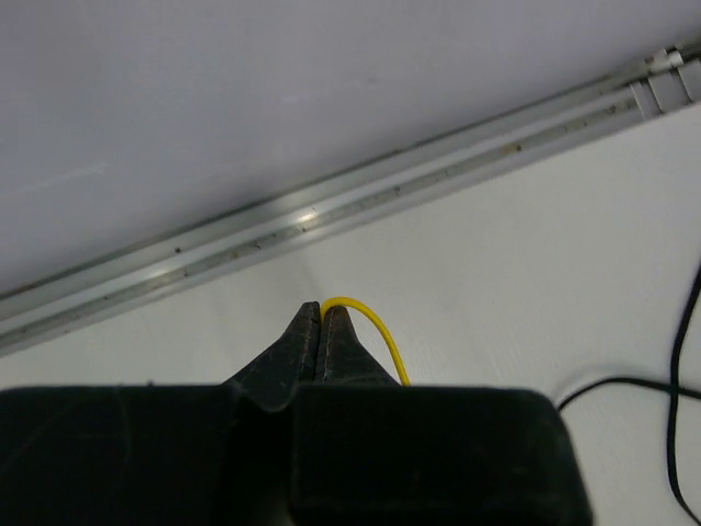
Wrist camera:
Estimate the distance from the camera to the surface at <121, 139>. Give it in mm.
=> 212
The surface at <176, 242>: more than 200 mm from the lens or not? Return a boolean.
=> true
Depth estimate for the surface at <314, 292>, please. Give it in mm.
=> 317
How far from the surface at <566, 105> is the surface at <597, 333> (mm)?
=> 197
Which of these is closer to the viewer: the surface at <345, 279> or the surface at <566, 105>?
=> surface at <345, 279>
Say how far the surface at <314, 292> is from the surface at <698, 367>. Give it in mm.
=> 306
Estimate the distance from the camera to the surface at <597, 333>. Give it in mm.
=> 330
